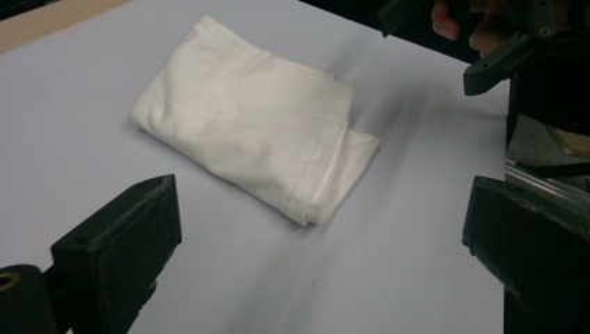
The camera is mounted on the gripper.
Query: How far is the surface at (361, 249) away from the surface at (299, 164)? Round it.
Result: ~8 cm
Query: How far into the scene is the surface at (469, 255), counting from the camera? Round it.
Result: ~24 cm
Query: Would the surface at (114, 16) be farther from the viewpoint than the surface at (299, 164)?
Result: yes
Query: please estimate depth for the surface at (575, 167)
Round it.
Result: ~116 cm
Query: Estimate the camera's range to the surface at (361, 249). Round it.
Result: ~23 cm
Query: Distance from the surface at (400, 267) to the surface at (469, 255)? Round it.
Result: ~6 cm
